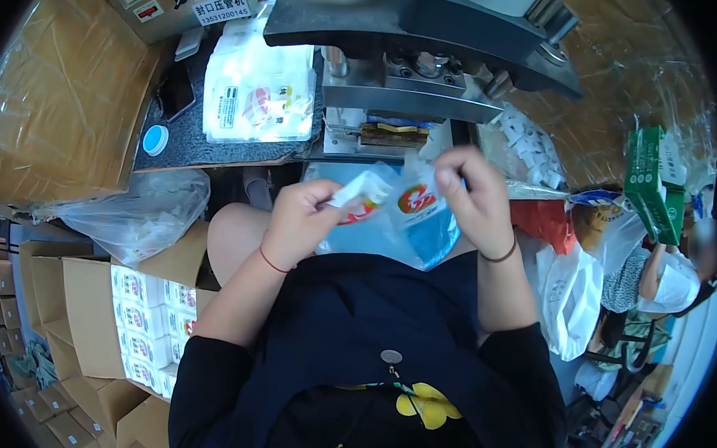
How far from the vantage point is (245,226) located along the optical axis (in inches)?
17.83

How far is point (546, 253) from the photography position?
0.729m

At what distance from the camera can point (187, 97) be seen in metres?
0.401

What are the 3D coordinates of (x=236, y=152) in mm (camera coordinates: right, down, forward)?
(-203, -119, 374)

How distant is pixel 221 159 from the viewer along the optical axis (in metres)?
0.366

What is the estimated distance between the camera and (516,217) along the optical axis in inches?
30.90

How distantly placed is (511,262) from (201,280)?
0.775 metres

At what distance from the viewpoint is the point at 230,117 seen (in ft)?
1.180

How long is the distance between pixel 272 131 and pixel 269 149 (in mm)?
34

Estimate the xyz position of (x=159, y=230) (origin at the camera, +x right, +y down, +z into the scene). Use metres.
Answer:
(-0.556, 0.021, 0.543)

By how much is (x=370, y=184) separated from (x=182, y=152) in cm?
35.5

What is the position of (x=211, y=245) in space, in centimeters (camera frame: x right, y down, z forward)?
(-30.6, 4.5, 45.8)

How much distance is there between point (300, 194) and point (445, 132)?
285 mm

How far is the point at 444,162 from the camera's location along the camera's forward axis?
22.5 centimetres

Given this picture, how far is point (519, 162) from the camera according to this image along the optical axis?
400 mm

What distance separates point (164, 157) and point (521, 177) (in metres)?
0.673

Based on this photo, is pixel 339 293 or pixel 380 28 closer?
pixel 380 28

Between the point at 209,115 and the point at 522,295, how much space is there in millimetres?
564

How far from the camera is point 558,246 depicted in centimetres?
57.1
